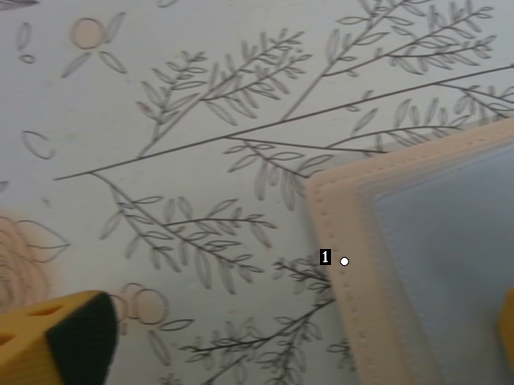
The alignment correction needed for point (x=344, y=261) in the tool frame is 1.0cm to the right and 0.5cm up.
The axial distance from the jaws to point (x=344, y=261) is 1.1cm.
